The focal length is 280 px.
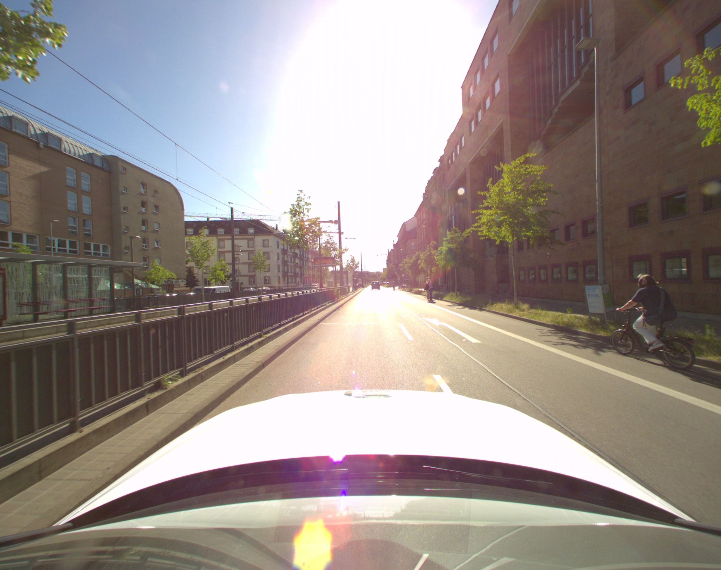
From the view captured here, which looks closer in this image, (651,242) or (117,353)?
(117,353)

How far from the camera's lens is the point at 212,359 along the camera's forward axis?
4738mm

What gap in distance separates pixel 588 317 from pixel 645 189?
17.3 ft

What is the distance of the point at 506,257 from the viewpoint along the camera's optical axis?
887 inches

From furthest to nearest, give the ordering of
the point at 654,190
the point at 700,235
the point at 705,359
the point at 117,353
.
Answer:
the point at 654,190 > the point at 700,235 > the point at 705,359 > the point at 117,353

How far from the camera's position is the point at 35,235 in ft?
97.2

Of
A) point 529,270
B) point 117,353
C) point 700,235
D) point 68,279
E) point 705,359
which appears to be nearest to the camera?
point 117,353

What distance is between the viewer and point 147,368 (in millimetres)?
3342

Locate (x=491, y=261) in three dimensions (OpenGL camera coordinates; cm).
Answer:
(1210, 214, -2597)

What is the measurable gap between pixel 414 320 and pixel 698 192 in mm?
9521

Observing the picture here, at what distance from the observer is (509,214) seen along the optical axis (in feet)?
41.7

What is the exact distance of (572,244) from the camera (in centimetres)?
1385

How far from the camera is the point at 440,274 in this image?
136ft

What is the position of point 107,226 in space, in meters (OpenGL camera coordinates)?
(-33.00, 7.50, -37.39)

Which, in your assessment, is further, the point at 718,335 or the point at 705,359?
the point at 718,335

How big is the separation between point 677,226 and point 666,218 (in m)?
0.56

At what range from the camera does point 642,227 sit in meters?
10.1

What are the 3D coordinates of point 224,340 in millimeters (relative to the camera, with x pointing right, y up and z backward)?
(-2362, -952, -5008)

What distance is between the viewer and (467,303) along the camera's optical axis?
18.2m

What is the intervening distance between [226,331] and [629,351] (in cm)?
798

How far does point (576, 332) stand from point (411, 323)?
5004mm

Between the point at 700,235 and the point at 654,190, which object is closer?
the point at 700,235

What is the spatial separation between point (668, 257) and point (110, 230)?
52.1 metres
